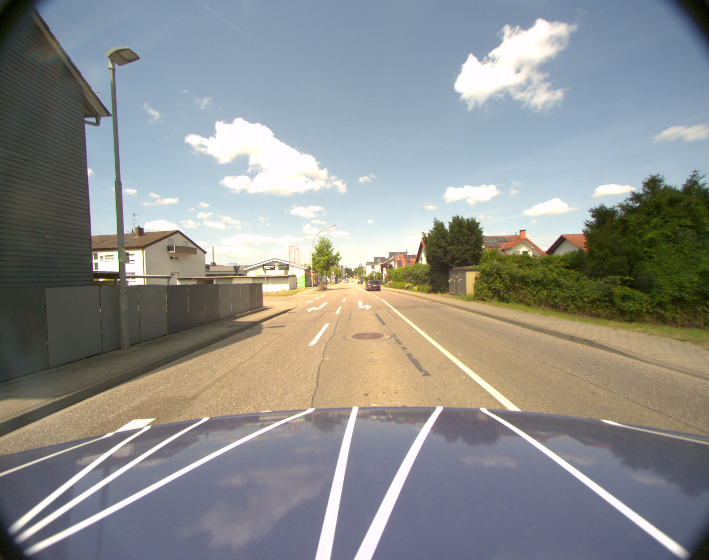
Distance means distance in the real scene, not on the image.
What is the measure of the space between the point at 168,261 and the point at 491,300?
46.6 meters

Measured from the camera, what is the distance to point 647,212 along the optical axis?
13.8 meters

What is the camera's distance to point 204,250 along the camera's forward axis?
155ft

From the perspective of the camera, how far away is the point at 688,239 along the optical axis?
12321mm

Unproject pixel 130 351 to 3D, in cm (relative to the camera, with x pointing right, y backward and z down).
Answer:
(-547, -605, 166)

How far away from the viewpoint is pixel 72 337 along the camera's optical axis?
15.6 ft

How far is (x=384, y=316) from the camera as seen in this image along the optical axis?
11439mm

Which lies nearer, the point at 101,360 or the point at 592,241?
the point at 101,360

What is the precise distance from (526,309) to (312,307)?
11829mm

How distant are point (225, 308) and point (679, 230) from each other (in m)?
22.1

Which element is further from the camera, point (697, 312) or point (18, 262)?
point (697, 312)

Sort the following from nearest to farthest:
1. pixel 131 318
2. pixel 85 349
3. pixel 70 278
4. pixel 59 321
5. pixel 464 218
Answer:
1. pixel 59 321
2. pixel 85 349
3. pixel 131 318
4. pixel 70 278
5. pixel 464 218

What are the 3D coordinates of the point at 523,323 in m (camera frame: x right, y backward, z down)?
(5.53, -8.22, 1.35)

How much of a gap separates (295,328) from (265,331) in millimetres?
1041

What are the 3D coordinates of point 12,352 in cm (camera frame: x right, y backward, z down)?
(-541, -393, 110)

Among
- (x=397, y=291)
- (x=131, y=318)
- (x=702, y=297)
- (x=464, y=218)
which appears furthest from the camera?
(x=397, y=291)

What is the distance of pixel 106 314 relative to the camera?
540cm

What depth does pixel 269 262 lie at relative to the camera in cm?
5182

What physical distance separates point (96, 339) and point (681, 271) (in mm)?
22188

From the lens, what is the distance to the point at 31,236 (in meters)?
6.42

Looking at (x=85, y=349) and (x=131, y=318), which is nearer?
(x=85, y=349)

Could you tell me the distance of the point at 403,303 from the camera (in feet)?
54.1

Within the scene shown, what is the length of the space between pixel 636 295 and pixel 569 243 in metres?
33.6
